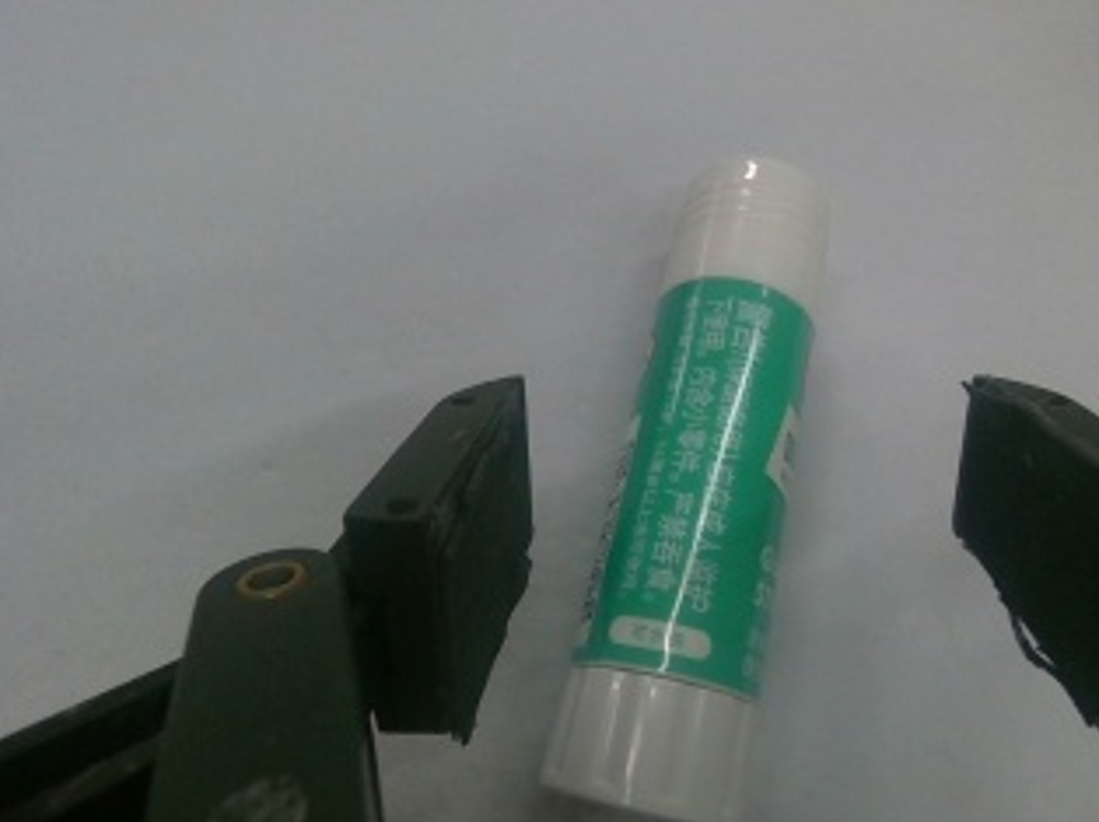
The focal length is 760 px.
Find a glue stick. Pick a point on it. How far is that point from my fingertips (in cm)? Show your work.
Where the fingertips would meet: pixel (737, 462), depth: about 11.2 cm
Glue stick: pixel (649, 743), depth: about 8.5 cm
Ahead = object depth - fingertip depth = 8.5 - 11.2 = -2.7 cm
Right of the fingertips: about -1.2 cm
Down from the fingertips: about 3.0 cm
Total distance = sqrt(ahead^2 + right^2 + down^2) = sqrt((-2.7)^2 + (-1.2)^2 + 3.0^2) = 4.2 cm
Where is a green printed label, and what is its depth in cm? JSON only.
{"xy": [677, 617], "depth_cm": 9.0}
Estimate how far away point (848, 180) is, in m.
0.155
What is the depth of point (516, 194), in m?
0.141
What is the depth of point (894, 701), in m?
0.114
